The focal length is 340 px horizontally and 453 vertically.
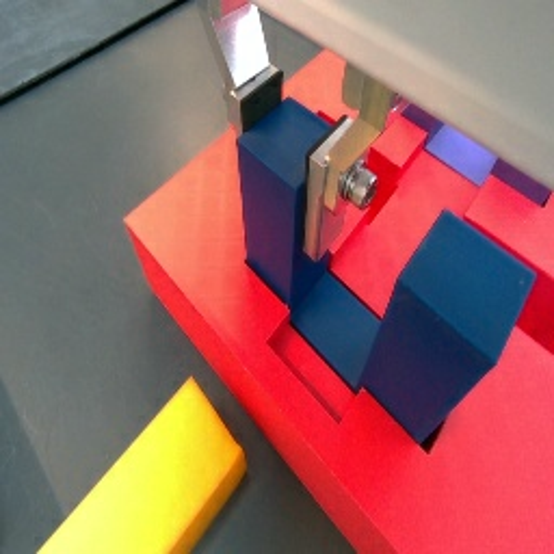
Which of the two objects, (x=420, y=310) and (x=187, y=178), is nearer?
(x=420, y=310)

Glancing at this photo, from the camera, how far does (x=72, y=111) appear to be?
30.5 cm

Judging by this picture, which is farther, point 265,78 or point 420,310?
point 265,78

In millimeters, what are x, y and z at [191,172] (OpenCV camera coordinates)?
(-46, -46, 198)

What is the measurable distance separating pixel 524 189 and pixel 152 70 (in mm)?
320

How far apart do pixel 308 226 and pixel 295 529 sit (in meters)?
0.114

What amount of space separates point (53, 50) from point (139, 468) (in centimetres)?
32.7

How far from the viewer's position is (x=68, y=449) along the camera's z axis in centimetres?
18.2

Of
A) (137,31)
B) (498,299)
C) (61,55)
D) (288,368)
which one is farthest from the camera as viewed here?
(137,31)

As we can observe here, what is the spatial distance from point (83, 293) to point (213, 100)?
0.174 metres

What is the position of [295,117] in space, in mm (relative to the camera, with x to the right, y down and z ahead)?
(10, -51, 144)

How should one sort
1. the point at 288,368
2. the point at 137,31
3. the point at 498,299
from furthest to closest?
the point at 137,31 > the point at 288,368 > the point at 498,299

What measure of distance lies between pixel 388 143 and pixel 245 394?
14.3cm

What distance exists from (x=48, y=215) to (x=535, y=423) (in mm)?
309

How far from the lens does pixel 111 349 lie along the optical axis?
0.680ft

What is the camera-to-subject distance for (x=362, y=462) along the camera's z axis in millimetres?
131

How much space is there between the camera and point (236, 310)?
0.159m

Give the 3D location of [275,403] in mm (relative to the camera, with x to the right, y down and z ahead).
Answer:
(2, 40, 140)

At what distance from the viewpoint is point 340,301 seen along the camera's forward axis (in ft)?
0.602

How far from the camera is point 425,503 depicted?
12.5 cm

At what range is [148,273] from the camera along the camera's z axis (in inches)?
8.07

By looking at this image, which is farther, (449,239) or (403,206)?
(403,206)

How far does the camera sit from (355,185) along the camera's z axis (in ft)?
0.387
